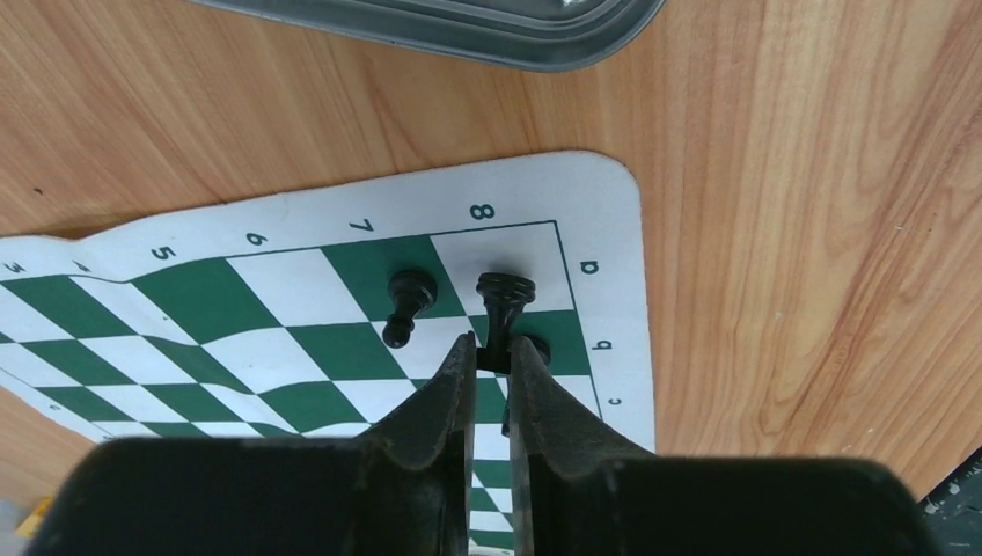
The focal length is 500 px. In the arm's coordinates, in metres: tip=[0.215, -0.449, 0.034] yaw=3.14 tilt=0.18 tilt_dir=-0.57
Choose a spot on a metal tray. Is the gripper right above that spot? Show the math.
Metal tray: at (540, 35)
Going straight down, the gripper lands at: (504, 299)
Gap right in the picture ≈ 0.007 m
Gap up in the picture ≈ 0.085 m
Picture right, in the arm's axes = (cos(yaw), sin(yaw)) = (cos(3.14), sin(3.14)) = (-1.000, 0.002)
Picture up, in the arm's axes = (-sin(yaw), cos(yaw)) = (-0.002, -1.000)
Move = gap right · picture right + gap up · picture up = 0.007 · (-1.000, 0.002) + 0.085 · (-0.002, -1.000) = (-0.007, -0.085) m
New position = tip + move = (0.215, -0.449) + (-0.007, -0.085) = (0.208, -0.534) m
Distance to move = √((-0.007)² + (-0.085)²) = 0.085 m
Lined up (within 0.02 m)? 0.085 ≥ 0.02, so no
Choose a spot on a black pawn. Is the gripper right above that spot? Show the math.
Black pawn: at (410, 284)
Going straight down, the gripper lands at: (504, 299)
Gap right in the picture ≈ -0.028 m
Gap up in the picture ≈ 0.009 m
Picture right, in the arm's axes = (cos(yaw), sin(yaw)) = (cos(3.14), sin(3.14)) = (-1.000, 0.002)
Picture up, in the arm's axes = (-sin(yaw), cos(yaw)) = (-0.002, -1.000)
Move = gap right · picture right + gap up · picture up = -0.028 · (-1.000, 0.002) + 0.009 · (-0.002, -1.000) = (0.028, -0.009) m
New position = tip + move = (0.215, -0.449) + (0.028, -0.009) = (0.243, -0.458) m
Distance to move = √(0.028² + (-0.009)²) = 0.029 m
Lined up (within 0.02 m)? 0.029 ≥ 0.02, so no
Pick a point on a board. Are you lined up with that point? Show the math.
Board: at (192, 323)
Going straight down, the gripper lands at: (504, 299)
Gap right in the picture ≈ -0.121 m
Gap up in the picture ≈ -0.031 m
Picture right, in the arm's axes = (cos(yaw), sin(yaw)) = (cos(3.14), sin(3.14)) = (-1.000, 0.002)
Picture up, in the arm's axes = (-sin(yaw), cos(yaw)) = (-0.002, -1.000)
Move = gap right · picture right + gap up · picture up = -0.121 · (-1.000, 0.002) + (-0.031) · (-0.002, -1.000) = (0.121, 0.031) m
New position = tip + move = (0.215, -0.449) + (0.121, 0.031) = (0.336, -0.418) m
Distance to move = √(0.121² + 0.031²) = 0.125 m
Lined up (within 0.02 m)? 0.125 ≥ 0.02, so no
